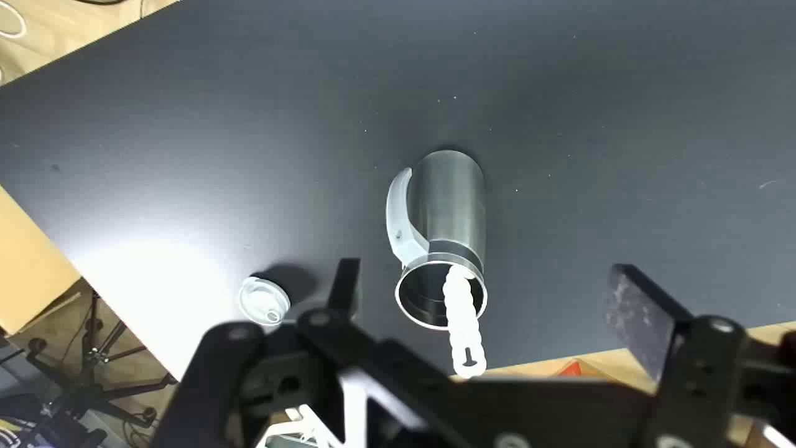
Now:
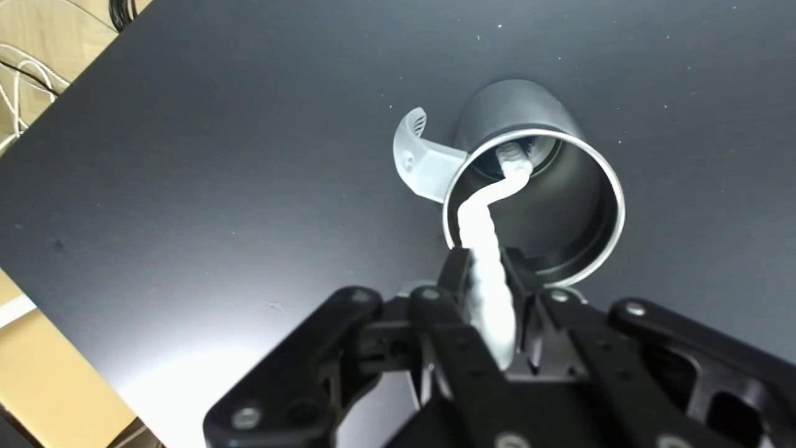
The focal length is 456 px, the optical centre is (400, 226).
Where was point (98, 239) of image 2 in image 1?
[95, 170]
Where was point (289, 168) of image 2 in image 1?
[276, 154]
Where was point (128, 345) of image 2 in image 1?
[110, 254]
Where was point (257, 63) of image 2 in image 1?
[264, 73]
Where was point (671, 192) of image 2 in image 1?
[541, 228]
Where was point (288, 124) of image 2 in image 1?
[282, 123]
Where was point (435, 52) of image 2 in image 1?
[405, 103]
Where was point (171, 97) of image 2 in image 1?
[185, 79]
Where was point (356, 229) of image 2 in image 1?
[321, 208]
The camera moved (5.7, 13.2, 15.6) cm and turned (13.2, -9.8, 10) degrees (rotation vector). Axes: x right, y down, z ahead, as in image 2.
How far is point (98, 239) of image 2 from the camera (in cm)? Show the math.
Match in image 1: (95, 170)
Lens distortion: small
Corrected for the turn = (95, 170) rotated by (-13.2, 9.8, -10) degrees = (199, 319)
Disparity in x = 199 - 98 = 101 px
Pixels from centre = 199 - 400 = -201 px
Depth = (focal length * move right - pixels from centre * move ahead) / disparity = (456 * 5.7 - (-201) * 15.6) / 101 = (2599.2 - (-3135.6)) / 101 = 5734.8 / 101 = 56.8 cm
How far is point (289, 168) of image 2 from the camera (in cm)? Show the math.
Match in image 1: (276, 154)
Lens distortion: small
Corrected for the turn = (276, 154) rotated by (-13.2, 9.8, -10) degrees = (356, 275)
Disparity in y = 275 - 168 = 107 px
Pixels from centre = 275 - 226 = 49 px
Depth = (focal length * move down - pixels from centre * move ahead) / disparity = (456 * 13.2 - 49 * 15.6) / 107 = (6019.2 - 764.4) / 107 = 5254.8 / 107 = 49.1 cm
